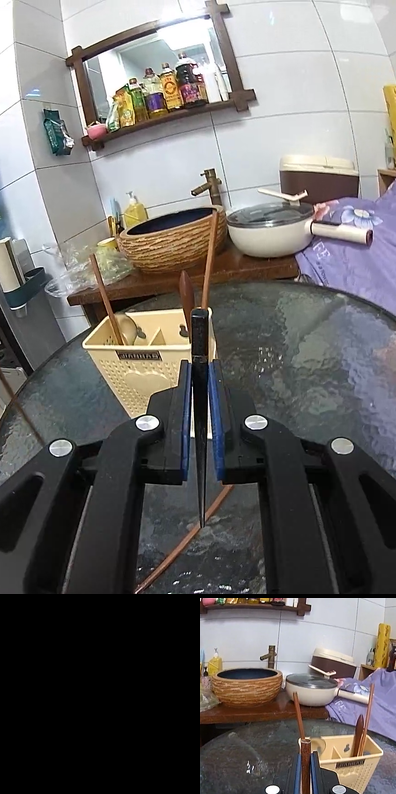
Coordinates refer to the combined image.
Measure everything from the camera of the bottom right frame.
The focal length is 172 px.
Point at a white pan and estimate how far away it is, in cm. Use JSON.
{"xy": [311, 689], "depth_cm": 81.5}
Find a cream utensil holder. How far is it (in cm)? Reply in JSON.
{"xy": [352, 765], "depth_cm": 26.8}
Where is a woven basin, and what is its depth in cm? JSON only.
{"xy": [247, 686], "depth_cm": 72.4}
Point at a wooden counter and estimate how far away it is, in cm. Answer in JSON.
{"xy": [245, 714], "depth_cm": 73.4}
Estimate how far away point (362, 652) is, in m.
1.319
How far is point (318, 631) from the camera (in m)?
1.150
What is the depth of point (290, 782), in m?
0.085
